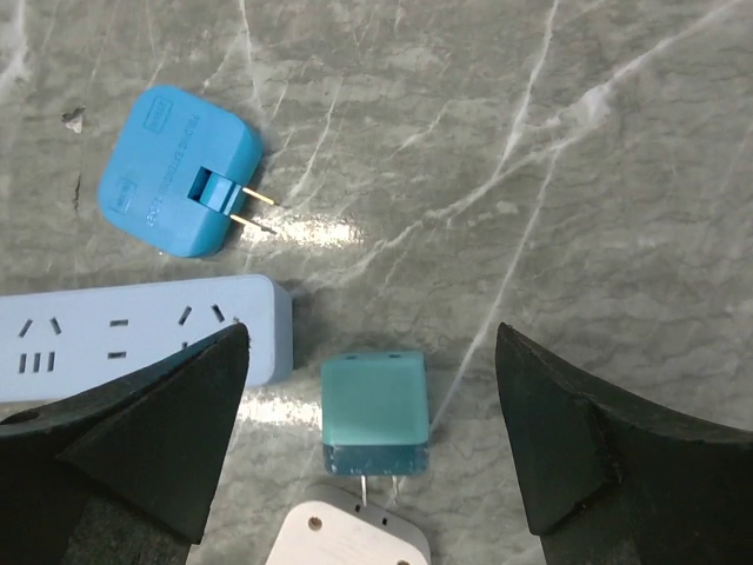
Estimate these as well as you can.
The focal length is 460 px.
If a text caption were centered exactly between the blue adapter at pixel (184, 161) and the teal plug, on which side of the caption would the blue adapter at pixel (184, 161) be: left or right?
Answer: left
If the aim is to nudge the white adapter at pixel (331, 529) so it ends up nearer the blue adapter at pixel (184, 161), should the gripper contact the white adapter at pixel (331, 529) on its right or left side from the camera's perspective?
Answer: right
